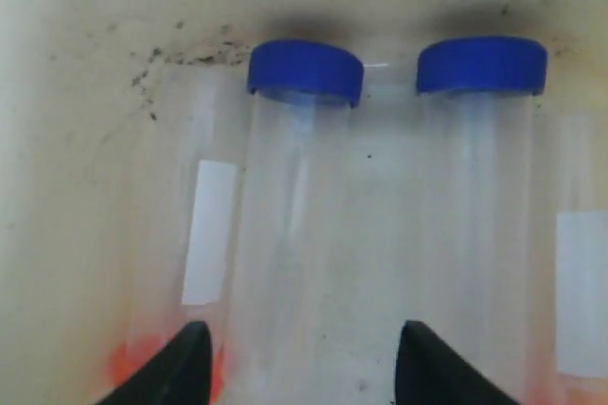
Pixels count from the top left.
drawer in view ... No
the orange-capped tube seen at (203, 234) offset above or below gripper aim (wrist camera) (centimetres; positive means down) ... -1.4
